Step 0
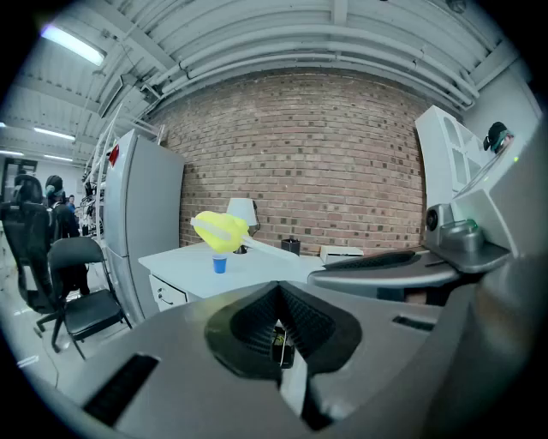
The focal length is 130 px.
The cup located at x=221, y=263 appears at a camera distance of 52 centimetres.
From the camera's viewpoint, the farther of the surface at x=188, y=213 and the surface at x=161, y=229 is the surface at x=188, y=213.
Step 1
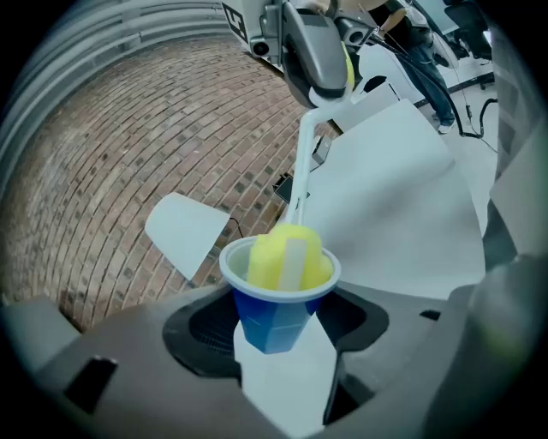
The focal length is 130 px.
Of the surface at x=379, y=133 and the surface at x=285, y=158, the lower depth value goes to the surface at x=379, y=133.
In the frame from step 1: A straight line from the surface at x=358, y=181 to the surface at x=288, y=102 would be 97 centimetres long.
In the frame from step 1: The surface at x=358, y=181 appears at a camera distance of 31 centimetres.
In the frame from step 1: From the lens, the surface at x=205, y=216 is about 29 centimetres away.
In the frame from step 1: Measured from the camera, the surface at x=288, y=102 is 83 centimetres away.
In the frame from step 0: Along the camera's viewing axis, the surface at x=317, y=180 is 87 centimetres out.
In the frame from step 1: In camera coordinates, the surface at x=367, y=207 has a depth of 24 centimetres.
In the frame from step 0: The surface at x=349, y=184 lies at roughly 83 centimetres from the camera.
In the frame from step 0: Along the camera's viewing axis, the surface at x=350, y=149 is 81 centimetres out.
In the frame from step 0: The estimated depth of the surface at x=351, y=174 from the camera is 82 centimetres.
